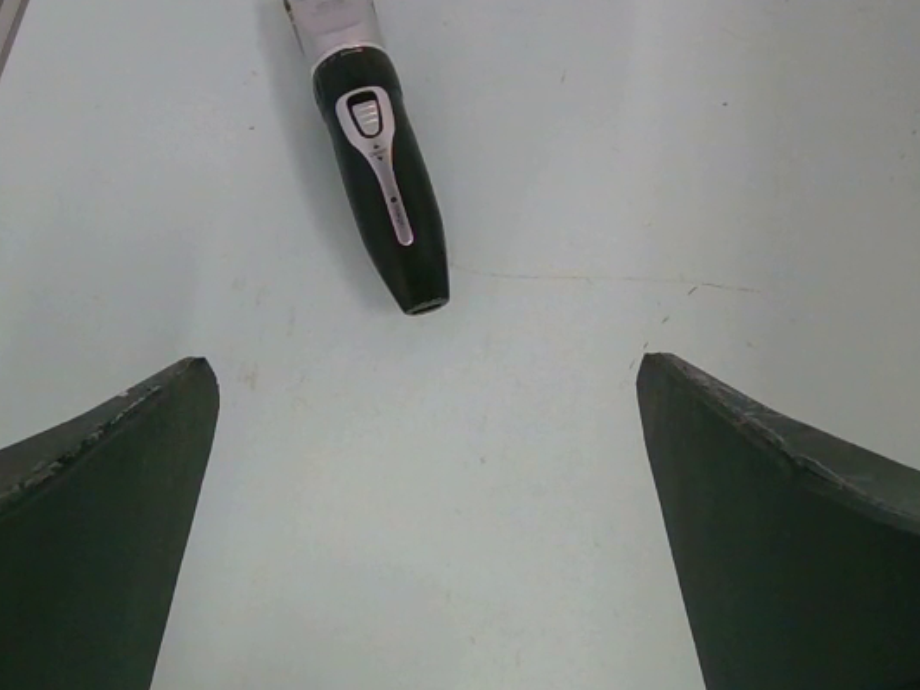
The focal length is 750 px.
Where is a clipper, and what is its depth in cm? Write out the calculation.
Pixel: (327, 4)
Edge pixels: (336, 157), (412, 132)
Span in the image = √((412 - 336)² + (157 - 132)²) = 80 px
Physical span ≈ 3.6 cm
Distance from the camera = focal length · physical span / span in the image = 750 · 3.6 / 80 = 33.8 cm
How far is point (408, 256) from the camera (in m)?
0.322
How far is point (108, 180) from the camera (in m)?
0.372
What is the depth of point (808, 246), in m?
0.347
